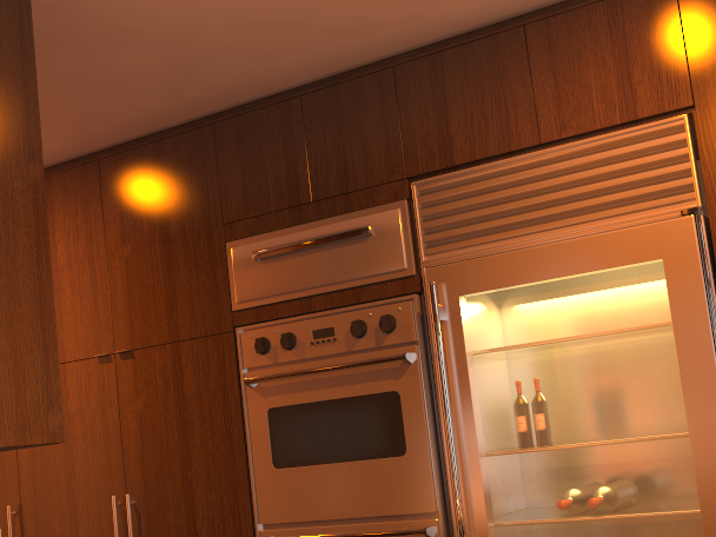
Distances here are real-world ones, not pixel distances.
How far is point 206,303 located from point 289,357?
1.42 ft

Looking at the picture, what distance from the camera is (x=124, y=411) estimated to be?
4076 millimetres

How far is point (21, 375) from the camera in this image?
240 centimetres

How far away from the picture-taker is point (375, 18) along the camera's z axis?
329 centimetres

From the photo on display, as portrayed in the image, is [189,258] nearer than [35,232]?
No

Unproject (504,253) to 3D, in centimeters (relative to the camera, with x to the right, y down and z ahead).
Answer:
(46, -5, 328)

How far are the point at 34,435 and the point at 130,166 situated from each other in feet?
6.34

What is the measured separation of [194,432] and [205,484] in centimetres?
20

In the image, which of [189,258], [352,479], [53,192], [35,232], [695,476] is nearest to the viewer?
[35,232]

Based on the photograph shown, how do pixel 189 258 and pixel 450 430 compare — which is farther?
pixel 189 258

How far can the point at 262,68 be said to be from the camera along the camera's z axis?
11.8ft

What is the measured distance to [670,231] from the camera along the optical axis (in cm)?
302

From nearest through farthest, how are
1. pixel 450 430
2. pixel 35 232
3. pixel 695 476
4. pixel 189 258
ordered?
pixel 35 232
pixel 695 476
pixel 450 430
pixel 189 258

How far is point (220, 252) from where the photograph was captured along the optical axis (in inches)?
153

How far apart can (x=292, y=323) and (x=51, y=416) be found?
1338 millimetres

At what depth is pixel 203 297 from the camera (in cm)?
392

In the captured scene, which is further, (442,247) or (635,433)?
(442,247)

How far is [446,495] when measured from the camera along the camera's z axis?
132 inches

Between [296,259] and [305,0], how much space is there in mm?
963

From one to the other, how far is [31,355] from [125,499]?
1.75 meters

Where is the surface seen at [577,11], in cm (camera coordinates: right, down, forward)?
(68, -79, 325)

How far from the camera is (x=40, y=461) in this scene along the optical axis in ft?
14.1

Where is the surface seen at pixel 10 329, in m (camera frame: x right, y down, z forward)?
(-0.80, 0.14, 2.40)
